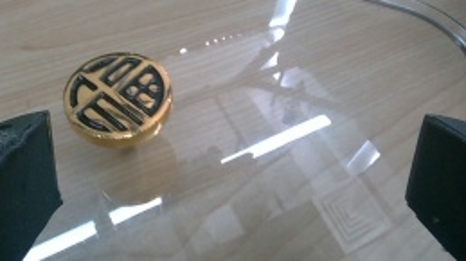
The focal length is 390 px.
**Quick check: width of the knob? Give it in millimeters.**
33mm

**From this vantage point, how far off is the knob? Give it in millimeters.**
119mm

